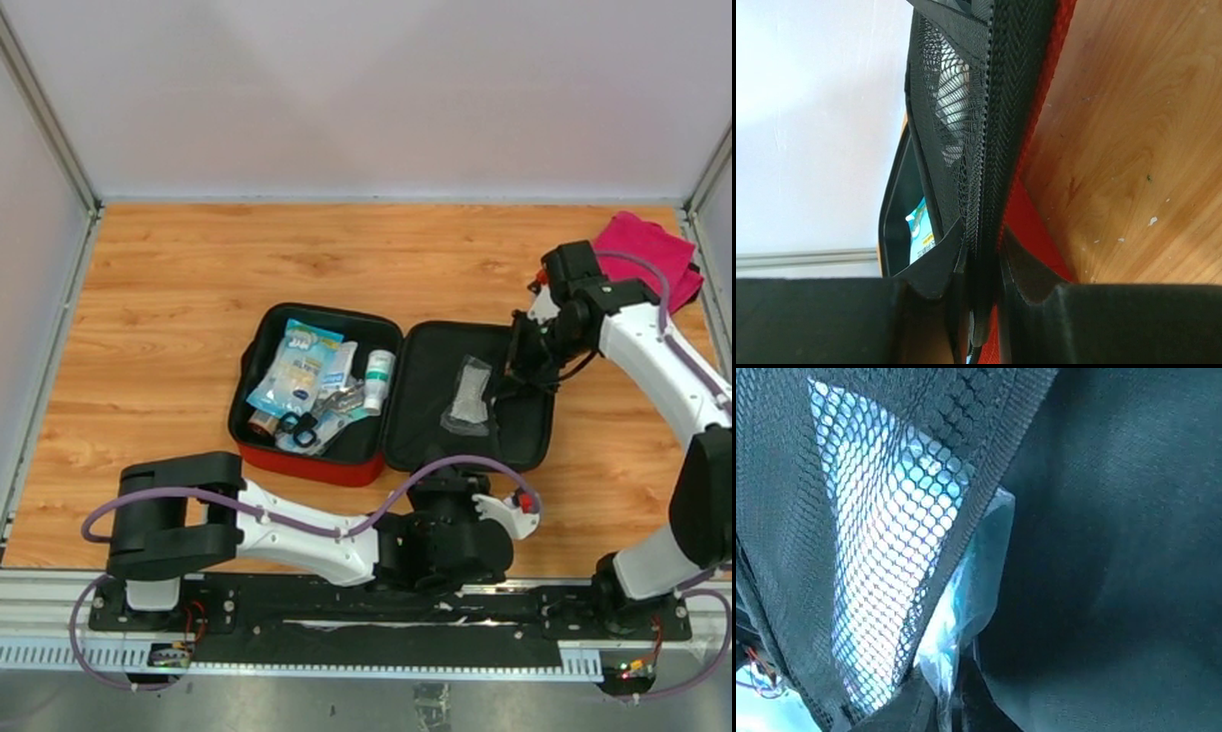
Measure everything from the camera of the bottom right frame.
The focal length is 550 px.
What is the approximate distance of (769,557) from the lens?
0.691 feet

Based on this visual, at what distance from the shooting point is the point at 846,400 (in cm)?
13.5

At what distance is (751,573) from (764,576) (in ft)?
0.035

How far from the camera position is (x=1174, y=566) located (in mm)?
141

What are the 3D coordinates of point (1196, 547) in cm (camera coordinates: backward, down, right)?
(-13.6, 0.0, 5.4)

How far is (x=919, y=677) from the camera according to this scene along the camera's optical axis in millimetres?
122

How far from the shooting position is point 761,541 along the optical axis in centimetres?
20.7

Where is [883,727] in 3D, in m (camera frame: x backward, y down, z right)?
(-0.090, 0.030, -0.016)

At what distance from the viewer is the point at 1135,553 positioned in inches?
5.65

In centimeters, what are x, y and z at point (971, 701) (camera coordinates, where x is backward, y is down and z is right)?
(-10.4, 2.9, -0.1)

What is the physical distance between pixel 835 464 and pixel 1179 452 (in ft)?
0.283

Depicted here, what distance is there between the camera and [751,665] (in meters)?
0.609

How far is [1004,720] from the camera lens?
9.4cm

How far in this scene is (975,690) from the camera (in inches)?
4.34
